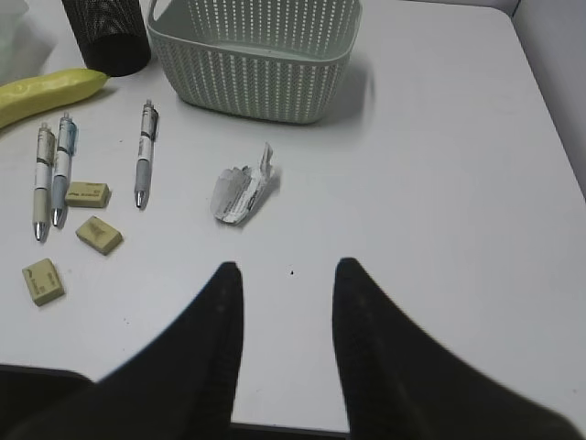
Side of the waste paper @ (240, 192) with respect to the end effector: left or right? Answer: left
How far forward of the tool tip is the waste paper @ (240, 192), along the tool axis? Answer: ~10.8 in
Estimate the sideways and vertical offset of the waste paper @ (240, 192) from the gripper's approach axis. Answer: 1.6 in left, 3.4 in down
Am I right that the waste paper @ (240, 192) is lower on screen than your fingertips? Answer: no
